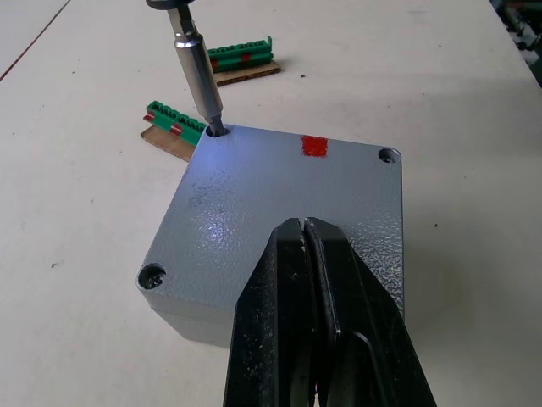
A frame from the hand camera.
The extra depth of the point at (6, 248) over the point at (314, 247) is 8 centimetres.
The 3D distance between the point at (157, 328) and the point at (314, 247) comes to 9 centimetres.
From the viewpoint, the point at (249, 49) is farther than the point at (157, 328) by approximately 9 centimetres.
